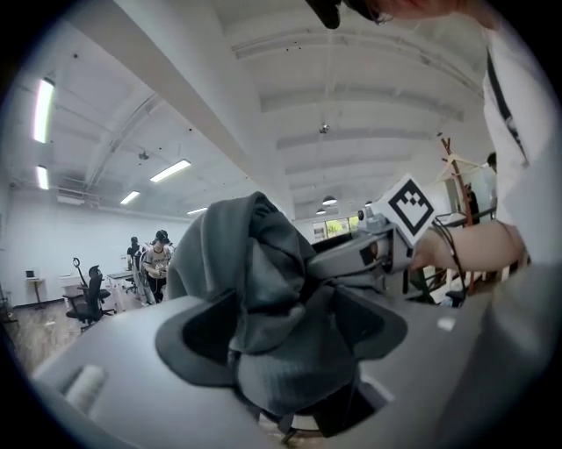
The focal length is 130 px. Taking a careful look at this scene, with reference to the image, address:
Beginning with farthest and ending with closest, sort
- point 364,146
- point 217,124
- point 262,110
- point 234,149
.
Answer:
point 364,146, point 262,110, point 234,149, point 217,124

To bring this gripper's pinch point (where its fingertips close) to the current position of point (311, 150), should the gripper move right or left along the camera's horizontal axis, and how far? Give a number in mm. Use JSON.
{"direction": "right", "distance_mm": 823}

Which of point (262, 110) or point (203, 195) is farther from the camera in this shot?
point (203, 195)

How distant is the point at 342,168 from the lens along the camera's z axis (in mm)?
5201

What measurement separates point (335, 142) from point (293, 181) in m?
2.654

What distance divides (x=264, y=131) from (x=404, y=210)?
2.958 meters

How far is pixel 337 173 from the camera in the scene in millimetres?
5549

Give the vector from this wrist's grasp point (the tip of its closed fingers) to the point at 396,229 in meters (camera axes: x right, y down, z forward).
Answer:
(0.107, -0.048, 0.004)

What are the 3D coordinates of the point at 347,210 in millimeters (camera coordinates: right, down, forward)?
(3408, -790, 6861)

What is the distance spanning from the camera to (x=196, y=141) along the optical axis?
2.401 metres

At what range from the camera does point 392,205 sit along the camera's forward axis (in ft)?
0.388

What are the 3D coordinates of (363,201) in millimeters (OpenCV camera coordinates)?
(4514, -1329, 6896)

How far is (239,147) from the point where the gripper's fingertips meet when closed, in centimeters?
153.6

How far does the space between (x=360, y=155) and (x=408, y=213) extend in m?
5.682

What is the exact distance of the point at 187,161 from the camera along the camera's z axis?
2069mm

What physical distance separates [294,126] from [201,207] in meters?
5.560

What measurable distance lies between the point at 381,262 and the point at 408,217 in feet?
0.186

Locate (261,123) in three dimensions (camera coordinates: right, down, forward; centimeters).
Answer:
(-44.2, -188.9, 209.9)

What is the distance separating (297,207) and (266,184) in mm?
4746

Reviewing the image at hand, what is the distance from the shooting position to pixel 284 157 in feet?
13.266

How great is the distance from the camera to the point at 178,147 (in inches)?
93.62

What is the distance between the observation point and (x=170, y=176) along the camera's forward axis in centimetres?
336.9

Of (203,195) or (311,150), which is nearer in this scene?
(311,150)

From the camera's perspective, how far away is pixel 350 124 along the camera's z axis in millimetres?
2891

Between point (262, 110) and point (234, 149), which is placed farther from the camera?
point (262, 110)

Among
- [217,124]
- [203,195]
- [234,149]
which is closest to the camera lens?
[217,124]
